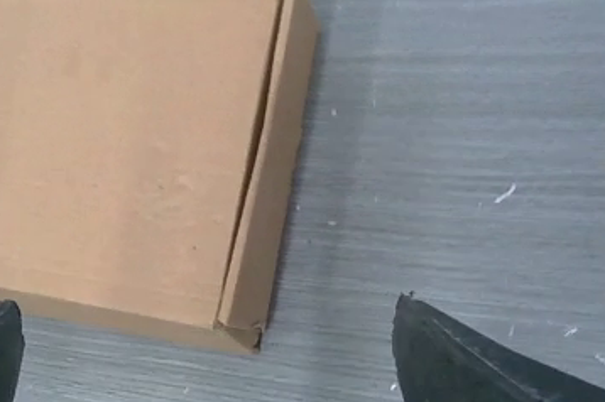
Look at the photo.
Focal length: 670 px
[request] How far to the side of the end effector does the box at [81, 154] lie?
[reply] Left 0.067 m
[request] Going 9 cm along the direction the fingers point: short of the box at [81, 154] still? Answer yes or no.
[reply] Yes
